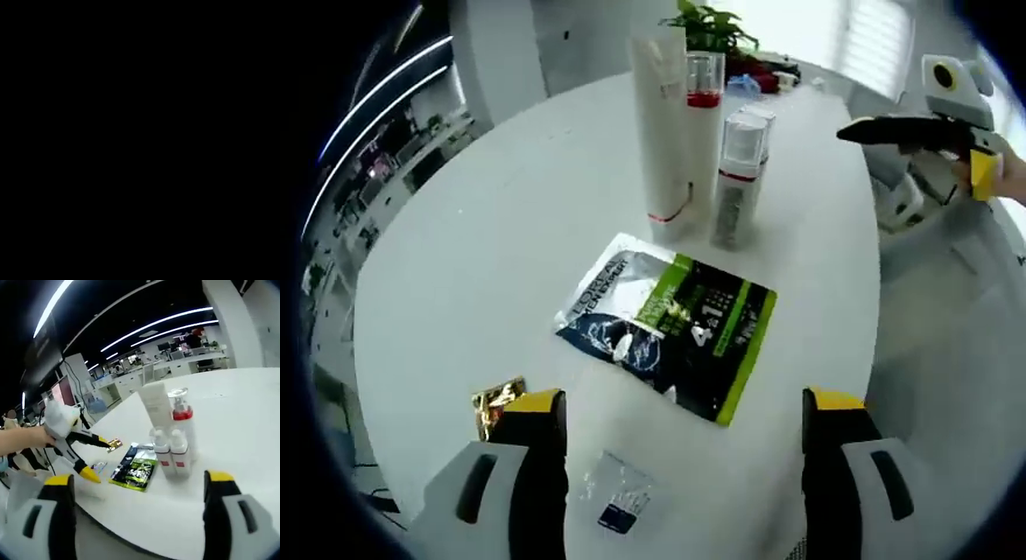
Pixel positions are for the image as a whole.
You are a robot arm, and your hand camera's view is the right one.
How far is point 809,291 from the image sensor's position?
0.20 metres

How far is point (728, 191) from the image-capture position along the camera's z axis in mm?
170

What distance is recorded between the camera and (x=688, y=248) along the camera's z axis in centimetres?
23.1

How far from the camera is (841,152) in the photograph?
1.262 feet

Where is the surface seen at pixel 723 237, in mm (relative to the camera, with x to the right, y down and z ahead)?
(42, -46, 218)

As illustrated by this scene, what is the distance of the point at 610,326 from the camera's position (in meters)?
0.18

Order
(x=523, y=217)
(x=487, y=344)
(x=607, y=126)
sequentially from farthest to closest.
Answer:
1. (x=607, y=126)
2. (x=523, y=217)
3. (x=487, y=344)

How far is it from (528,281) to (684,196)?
17.1cm

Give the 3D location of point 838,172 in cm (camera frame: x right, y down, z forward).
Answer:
(28.4, -20.1, 32.9)

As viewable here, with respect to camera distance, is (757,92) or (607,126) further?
(757,92)

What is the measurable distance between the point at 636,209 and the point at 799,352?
218mm

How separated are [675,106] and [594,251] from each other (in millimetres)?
153

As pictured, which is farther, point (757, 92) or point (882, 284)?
point (757, 92)

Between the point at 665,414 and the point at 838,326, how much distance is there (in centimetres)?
16.5

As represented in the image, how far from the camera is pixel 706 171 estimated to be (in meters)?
0.21

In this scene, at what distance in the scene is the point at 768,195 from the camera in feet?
0.92

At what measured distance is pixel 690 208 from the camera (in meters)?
0.22

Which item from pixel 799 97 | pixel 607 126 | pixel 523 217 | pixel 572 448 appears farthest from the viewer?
pixel 799 97

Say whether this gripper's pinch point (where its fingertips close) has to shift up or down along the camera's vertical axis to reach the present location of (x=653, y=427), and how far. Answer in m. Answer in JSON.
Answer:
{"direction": "down", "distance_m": 0.045}

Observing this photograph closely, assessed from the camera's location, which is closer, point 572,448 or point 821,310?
point 572,448

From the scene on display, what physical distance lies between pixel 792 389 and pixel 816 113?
0.83 meters

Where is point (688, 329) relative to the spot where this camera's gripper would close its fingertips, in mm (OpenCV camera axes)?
(11, -19, 60)

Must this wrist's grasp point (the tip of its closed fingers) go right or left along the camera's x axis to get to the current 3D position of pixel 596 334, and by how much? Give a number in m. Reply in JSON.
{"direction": "left", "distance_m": 0.060}

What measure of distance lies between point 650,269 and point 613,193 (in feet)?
0.44

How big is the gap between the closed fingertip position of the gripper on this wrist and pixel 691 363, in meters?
0.05

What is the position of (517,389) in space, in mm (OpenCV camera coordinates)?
(-129, 82, 158)

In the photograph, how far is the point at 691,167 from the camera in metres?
0.19
